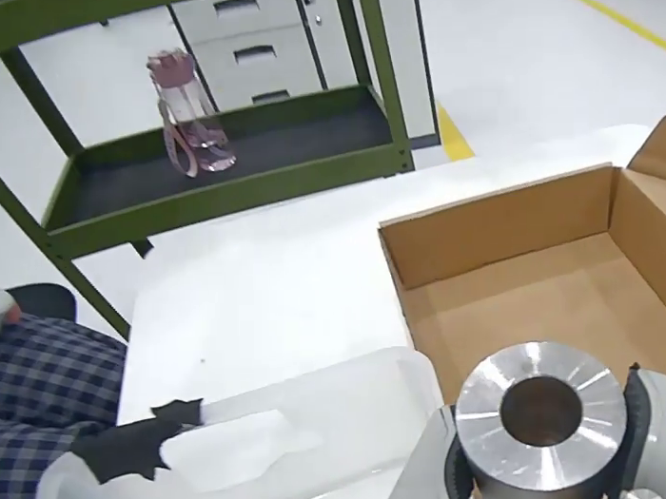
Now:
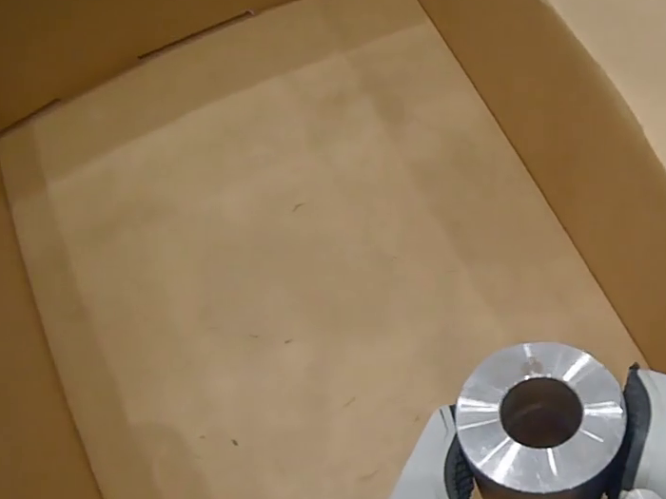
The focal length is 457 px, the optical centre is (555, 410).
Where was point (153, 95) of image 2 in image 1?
[490, 281]
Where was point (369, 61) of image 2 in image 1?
[596, 273]
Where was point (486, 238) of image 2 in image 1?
[658, 353]
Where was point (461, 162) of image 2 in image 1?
[644, 318]
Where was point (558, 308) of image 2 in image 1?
out of view
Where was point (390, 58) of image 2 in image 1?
[606, 272]
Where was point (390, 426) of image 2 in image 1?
hidden
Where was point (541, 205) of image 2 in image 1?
out of view
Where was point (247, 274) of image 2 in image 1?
hidden
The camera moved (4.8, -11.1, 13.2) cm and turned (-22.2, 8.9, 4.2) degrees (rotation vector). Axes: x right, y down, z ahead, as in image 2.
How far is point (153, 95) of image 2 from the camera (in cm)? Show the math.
Match in image 1: (490, 281)
Lens distortion: too large to triangulate
Depth by eye ≈ 18.7 cm
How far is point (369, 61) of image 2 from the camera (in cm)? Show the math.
Match in image 1: (596, 273)
Lens distortion: too large to triangulate
Depth by eye ≈ 20.0 cm
